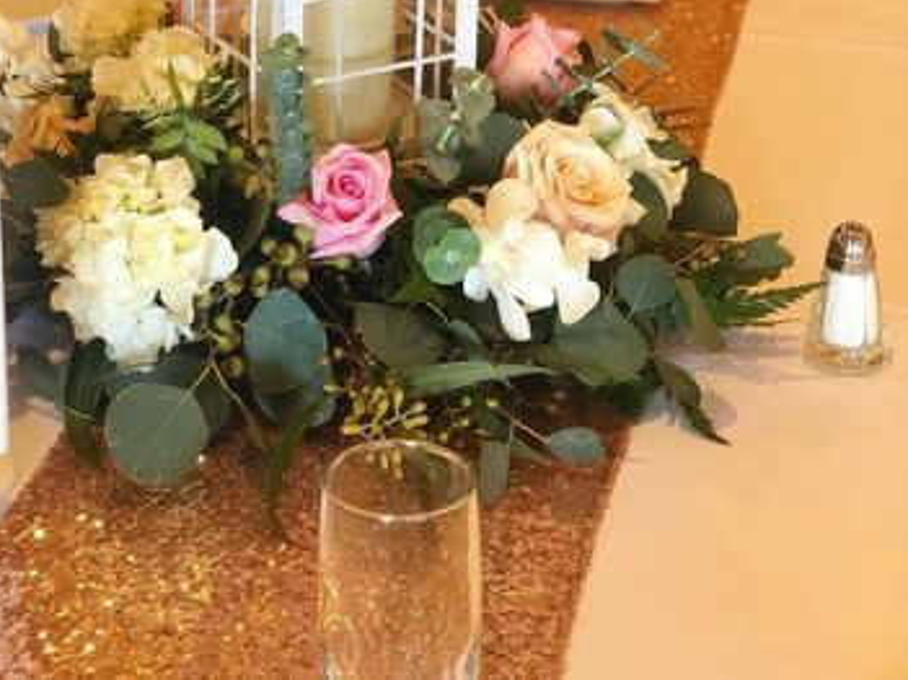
What distance separates the floral arrangement from the camera? Use a full sentence.
The depth of the floral arrangement is 1.83 metres.

From this vantage point, how far off is the white pillar candle? Use a full sentence.
The camera's distance to the white pillar candle comes out to 1.93 metres.

